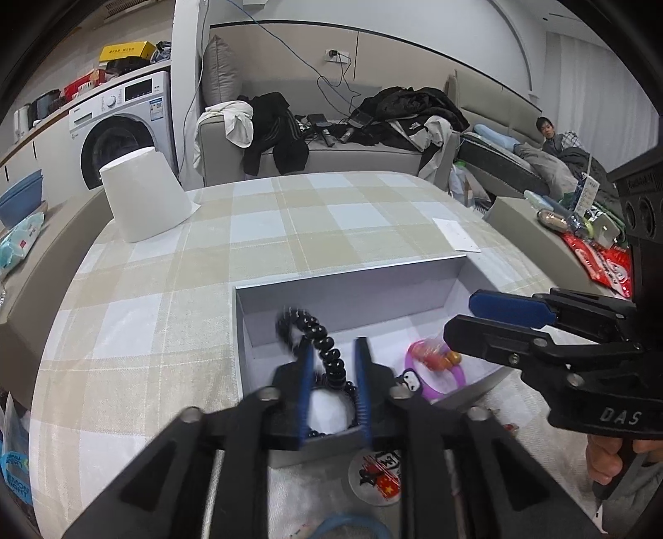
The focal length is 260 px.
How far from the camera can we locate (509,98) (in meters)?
1.602

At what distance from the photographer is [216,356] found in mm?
178

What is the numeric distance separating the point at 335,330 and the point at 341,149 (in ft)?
3.533

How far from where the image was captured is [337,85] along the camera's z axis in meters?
1.274

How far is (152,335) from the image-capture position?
0.601 ft

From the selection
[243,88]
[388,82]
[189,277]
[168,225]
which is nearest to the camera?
[189,277]

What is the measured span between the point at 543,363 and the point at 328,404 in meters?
0.132

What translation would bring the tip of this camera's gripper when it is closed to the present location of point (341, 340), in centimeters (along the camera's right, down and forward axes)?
(0.8, 1.0, 6.8)

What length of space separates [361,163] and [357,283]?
109.6 centimetres

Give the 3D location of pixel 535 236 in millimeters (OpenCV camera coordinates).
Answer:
(340, -77, 321)

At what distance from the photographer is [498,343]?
0.096 metres

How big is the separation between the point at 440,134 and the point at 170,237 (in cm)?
132.6

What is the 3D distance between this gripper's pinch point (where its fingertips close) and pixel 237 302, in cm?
6.2

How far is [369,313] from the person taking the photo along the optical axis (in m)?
0.201

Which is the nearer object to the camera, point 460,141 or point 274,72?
point 274,72

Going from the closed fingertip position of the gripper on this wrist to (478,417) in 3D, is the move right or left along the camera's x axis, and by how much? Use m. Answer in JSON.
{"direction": "right", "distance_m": 0.045}

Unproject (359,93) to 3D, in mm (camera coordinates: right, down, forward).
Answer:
(187, -1254, 1348)

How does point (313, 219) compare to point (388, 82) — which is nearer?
point (313, 219)

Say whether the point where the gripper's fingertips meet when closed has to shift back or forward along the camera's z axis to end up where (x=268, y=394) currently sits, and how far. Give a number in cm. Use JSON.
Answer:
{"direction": "back", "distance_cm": 5.2}

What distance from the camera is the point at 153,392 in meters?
0.146

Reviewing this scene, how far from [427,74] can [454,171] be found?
3.130ft

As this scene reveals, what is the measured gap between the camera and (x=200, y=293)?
226mm

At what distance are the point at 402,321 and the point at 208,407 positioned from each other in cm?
17.1

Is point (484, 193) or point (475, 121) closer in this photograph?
point (484, 193)

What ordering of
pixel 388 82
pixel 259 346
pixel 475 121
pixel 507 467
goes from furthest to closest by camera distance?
pixel 475 121, pixel 388 82, pixel 259 346, pixel 507 467

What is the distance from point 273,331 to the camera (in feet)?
0.596

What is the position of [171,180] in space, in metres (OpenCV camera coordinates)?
(-0.242, -0.155, 0.309)
